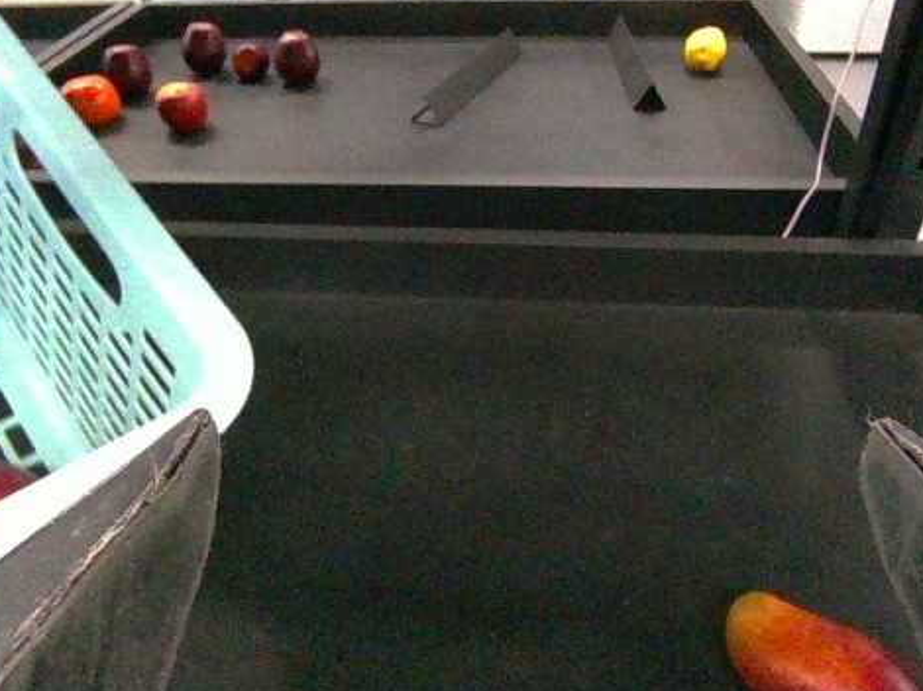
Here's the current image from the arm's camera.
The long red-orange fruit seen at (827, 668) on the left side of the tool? no
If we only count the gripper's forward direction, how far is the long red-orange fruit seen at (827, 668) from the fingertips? 18.9 centimetres
